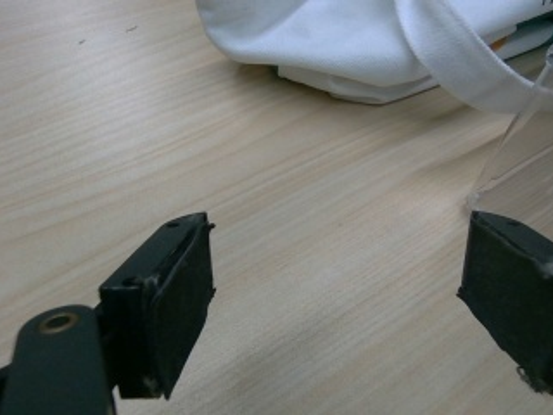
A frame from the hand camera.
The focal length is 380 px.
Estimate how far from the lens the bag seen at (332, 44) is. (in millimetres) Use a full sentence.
The range from the camera to the bag seen at (332, 44) is 193 mm.

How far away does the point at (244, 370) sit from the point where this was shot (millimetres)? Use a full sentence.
The z-distance from the camera to the point at (244, 370) is 136 mm.

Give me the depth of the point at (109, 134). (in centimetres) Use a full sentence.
From the lens, the point at (109, 134) is about 21.2 cm away.

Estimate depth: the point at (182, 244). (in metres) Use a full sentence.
The point at (182, 244) sits 0.084 m from the camera.

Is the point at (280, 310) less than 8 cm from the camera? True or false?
false

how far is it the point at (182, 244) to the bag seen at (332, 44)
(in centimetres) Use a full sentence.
The Euclidean distance from the point at (182, 244) to the bag seen at (332, 44) measures 15.1 cm.

